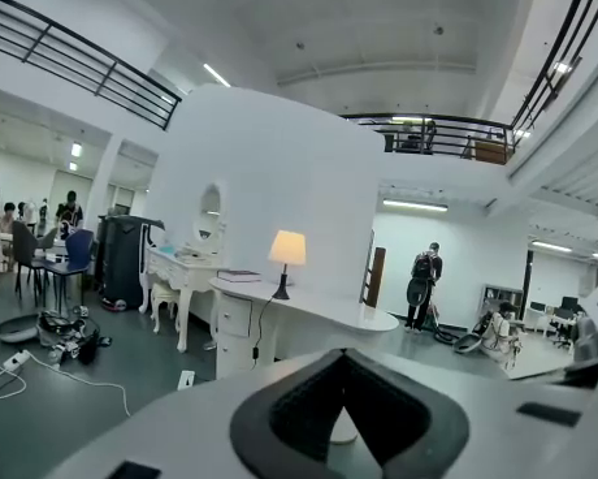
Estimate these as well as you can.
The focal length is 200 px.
[request] Does the spot at 336,91 lie beyond 30 ft of the camera?
[reply] no
[request] At which pixel can you see a lamp, and how far away, in feet? Answer "none" if you can't see it.
[reply] 287,247, 3 ft
[request] i need the depth for the spot at 204,211
Answer in a sentence.
[reply] Looking through the camera, the spot at 204,211 is about 7 ft away.
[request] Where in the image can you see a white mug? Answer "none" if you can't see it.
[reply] none
